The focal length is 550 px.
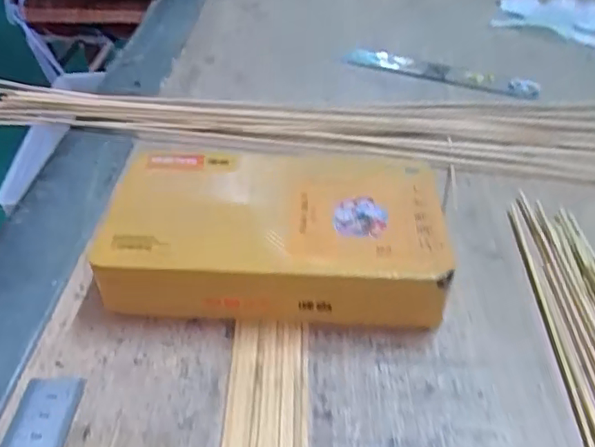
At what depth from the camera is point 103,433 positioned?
248mm

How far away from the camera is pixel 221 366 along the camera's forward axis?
10.79 inches

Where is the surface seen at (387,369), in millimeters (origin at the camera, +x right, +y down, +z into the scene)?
(44, 72, 273)

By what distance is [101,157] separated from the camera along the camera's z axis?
0.409 m

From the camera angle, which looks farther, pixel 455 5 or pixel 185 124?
pixel 455 5

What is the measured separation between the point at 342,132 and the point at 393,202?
0.454ft

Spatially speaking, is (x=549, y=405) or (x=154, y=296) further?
(x=154, y=296)

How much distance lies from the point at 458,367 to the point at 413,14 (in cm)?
76.8

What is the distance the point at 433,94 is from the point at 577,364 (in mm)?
278

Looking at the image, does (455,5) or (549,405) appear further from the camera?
(455,5)

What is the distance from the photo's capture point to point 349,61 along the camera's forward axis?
0.547 metres

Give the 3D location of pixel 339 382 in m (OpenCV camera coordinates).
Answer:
(0.020, 0.077, 0.268)

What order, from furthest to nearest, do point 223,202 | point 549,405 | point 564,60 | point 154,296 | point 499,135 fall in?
1. point 564,60
2. point 499,135
3. point 223,202
4. point 154,296
5. point 549,405

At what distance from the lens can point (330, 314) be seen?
287 mm

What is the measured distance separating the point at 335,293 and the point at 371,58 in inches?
13.35

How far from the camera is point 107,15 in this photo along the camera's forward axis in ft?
4.183

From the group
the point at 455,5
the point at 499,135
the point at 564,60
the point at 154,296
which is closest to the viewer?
the point at 154,296

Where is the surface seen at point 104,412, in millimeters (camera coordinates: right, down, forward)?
(-89, 87, 255)

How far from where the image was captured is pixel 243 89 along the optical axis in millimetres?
525

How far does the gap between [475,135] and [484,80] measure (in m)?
0.099

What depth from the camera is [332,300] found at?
0.922 ft

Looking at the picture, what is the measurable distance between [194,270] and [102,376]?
6.8 centimetres

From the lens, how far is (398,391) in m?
0.264
